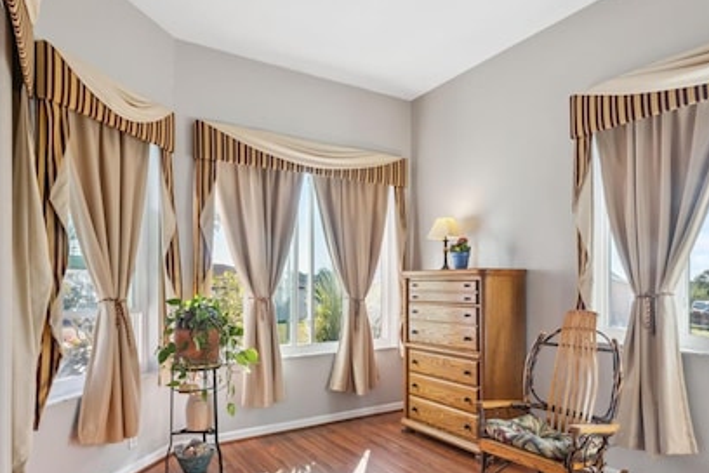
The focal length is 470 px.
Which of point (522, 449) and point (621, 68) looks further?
point (621, 68)

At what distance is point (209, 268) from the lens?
3.48 metres

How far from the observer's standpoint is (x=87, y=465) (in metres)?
2.62

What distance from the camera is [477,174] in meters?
4.01

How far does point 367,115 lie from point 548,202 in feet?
6.28

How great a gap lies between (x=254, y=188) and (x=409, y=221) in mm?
1608

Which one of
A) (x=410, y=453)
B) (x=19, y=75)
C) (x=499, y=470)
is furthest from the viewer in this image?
(x=410, y=453)

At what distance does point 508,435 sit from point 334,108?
3.06 m

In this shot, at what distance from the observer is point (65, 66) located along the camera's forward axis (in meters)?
2.50

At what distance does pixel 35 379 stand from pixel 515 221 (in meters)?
3.21

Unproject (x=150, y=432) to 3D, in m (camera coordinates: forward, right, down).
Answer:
(3.14, -1.41, 1.35)

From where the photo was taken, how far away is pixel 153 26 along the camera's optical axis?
3.39 m

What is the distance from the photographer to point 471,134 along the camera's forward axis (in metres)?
4.09

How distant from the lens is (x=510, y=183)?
3.72m

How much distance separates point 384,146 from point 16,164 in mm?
3066

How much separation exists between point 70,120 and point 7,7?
0.85 metres

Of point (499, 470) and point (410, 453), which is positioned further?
point (410, 453)

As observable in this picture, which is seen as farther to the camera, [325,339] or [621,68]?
[325,339]

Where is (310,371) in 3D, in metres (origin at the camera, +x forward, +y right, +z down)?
(4.02, -0.39, 1.19)

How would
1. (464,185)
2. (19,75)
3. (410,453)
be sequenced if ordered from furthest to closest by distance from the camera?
(464,185) → (410,453) → (19,75)

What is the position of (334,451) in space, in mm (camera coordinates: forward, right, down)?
(3374, -149, 1605)

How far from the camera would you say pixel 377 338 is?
4.54 m

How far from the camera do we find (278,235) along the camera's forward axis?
3872mm
